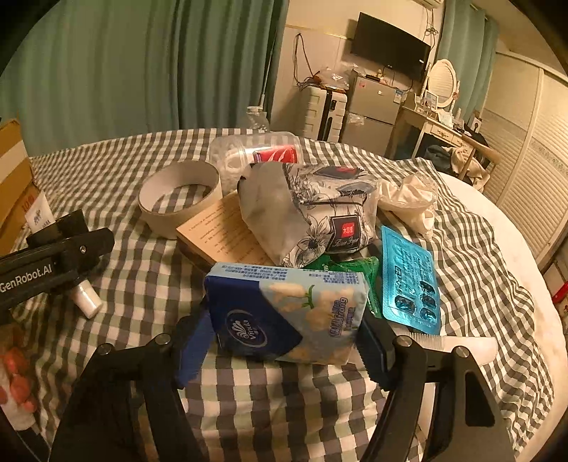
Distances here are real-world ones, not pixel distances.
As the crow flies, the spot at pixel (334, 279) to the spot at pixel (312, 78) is 1.81 meters.
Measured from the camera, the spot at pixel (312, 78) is 1.37 meters away.
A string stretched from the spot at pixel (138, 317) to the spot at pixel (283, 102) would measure 1.86 meters.
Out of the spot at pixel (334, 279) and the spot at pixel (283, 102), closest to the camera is the spot at pixel (334, 279).
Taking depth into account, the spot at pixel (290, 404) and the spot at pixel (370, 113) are 1.65 meters apart.
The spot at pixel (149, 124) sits 1.28 meters from the camera.
